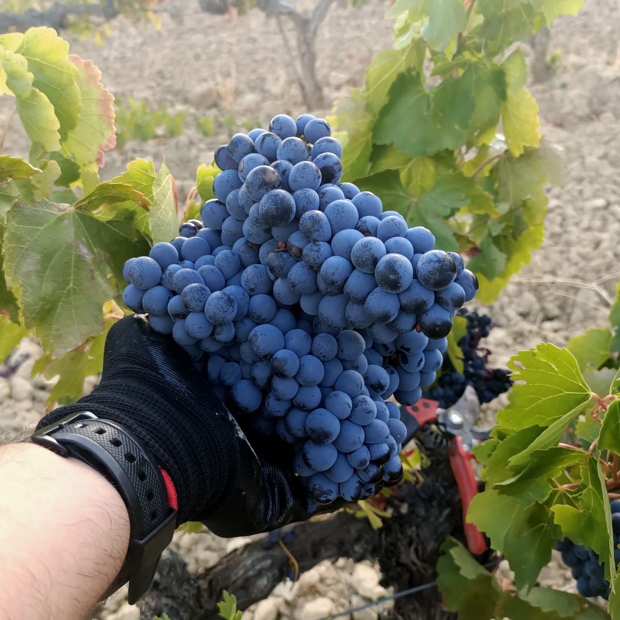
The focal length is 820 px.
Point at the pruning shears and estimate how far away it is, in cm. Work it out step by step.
Position in the image: (458, 449)
Endpoints: (435, 401), (485, 550)
Size in the image = sqrt((485 - 435)^2 + (550 - 401)^2) = 157 px
Actual size ≈ 12.1 cm
Distance = focal length * actual size / size in the image = 820 * 12.1 / 157 = 63.2 cm
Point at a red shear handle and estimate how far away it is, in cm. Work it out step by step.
Position in the image: (466, 493)
Endpoints: (455, 437), (478, 553)
Size in the image = sqrt((478 - 455)^2 + (553 - 437)^2) = 118 px
Actual size ≈ 9.0 cm
Distance = focal length * actual size / size in the image = 820 * 9.0 / 118 = 62.5 cm
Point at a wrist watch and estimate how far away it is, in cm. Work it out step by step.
Position in the image: (129, 483)
Endpoints: (81, 412), (157, 567)
Size in the image = sqrt((157 - 81)^2 + (567 - 412)^2) = 173 px
Actual size ≈ 7.7 cm
Distance = focal length * actual size / size in the image = 820 * 7.7 / 173 = 36.5 cm
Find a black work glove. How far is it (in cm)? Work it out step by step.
Position in the image: (193, 435)
Endpoints: (107, 351), (290, 521)
Size in the image = sqrt((290 - 107)^2 + (521 - 351)^2) = 250 px
Actual size ≈ 12.2 cm
Distance = focal length * actual size / size in the image = 820 * 12.2 / 250 = 40.0 cm
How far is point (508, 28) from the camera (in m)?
0.57
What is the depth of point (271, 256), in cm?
37.7
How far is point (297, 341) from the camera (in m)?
0.39
